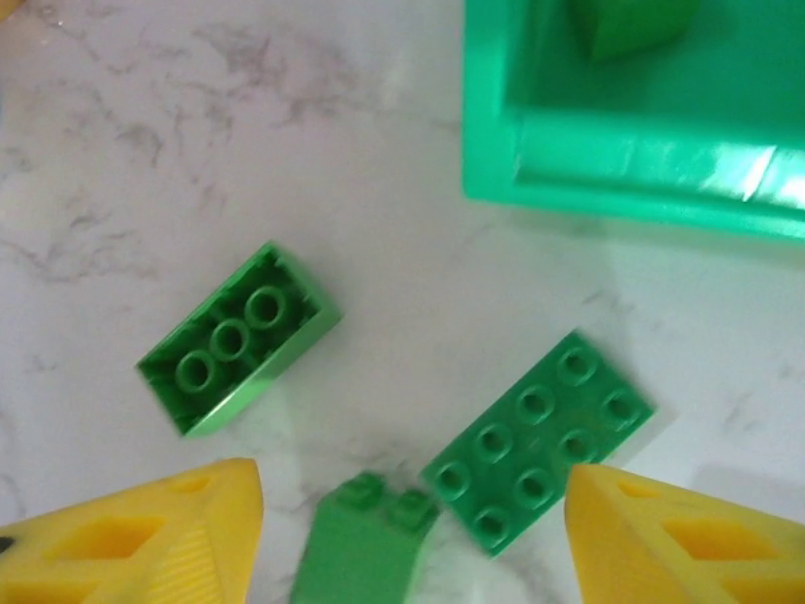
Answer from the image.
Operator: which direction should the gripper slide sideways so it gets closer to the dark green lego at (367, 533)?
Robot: Left.
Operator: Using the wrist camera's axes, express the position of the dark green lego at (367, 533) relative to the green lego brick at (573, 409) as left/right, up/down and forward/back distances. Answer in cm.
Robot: Left 6 cm, then down 3 cm, then back 0 cm.
